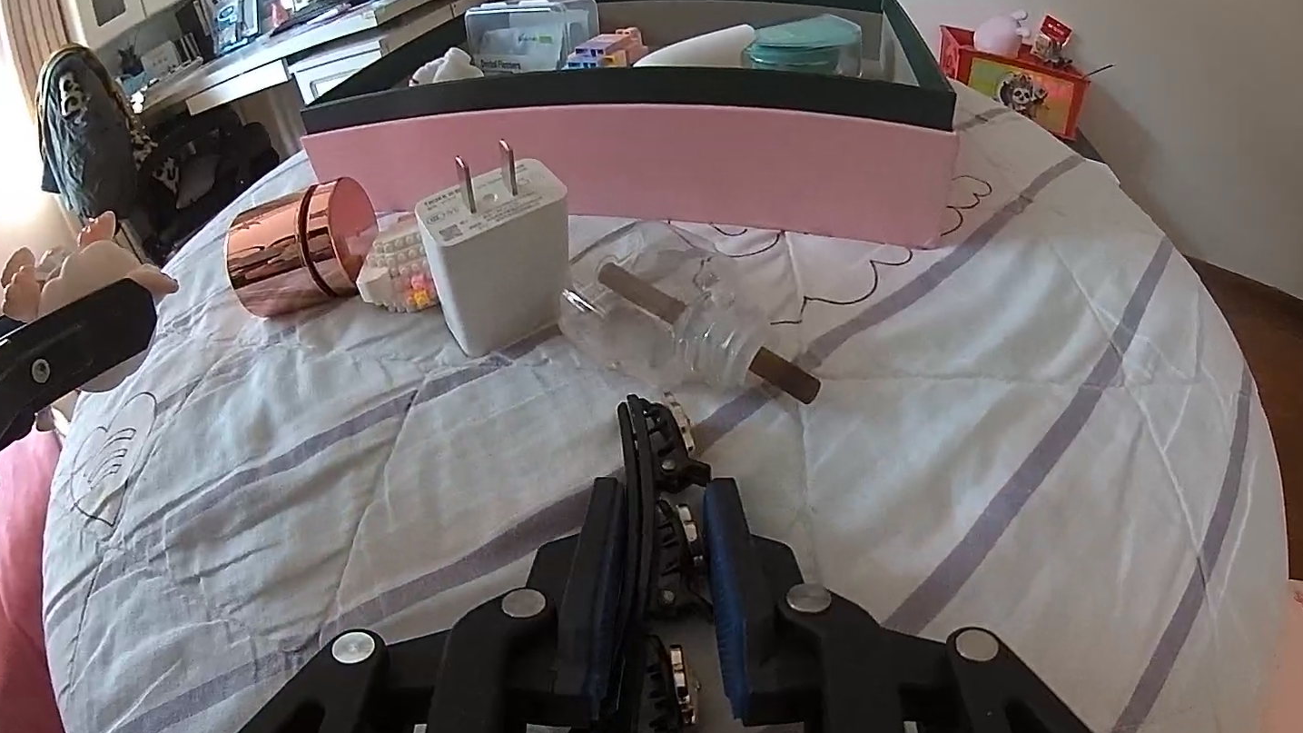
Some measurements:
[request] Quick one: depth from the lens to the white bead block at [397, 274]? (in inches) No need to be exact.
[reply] 7 inches
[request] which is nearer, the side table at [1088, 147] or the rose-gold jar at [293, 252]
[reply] the rose-gold jar
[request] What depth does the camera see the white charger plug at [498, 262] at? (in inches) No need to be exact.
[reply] 6 inches
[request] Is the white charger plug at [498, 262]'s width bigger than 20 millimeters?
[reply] yep
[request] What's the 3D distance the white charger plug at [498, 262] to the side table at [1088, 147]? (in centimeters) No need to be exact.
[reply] 135 centimeters
